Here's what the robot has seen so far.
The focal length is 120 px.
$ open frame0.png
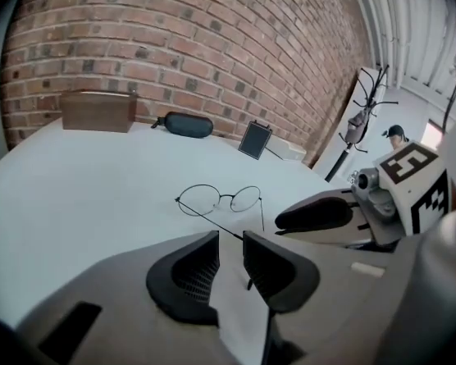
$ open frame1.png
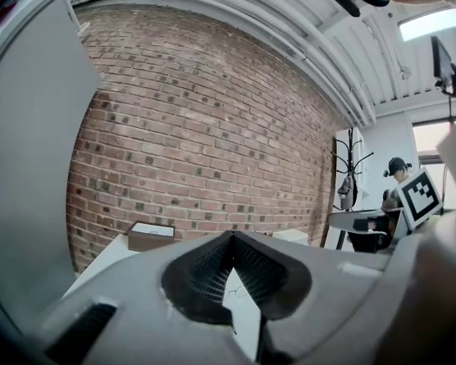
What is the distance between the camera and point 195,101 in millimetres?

604 mm.

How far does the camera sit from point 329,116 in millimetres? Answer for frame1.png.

1192 mm.

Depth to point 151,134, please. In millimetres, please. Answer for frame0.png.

313 mm.

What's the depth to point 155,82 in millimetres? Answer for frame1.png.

509 mm.

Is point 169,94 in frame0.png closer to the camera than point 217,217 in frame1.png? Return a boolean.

True

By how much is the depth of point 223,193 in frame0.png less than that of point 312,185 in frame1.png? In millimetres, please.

804 mm.

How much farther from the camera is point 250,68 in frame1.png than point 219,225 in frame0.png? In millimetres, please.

548 mm.

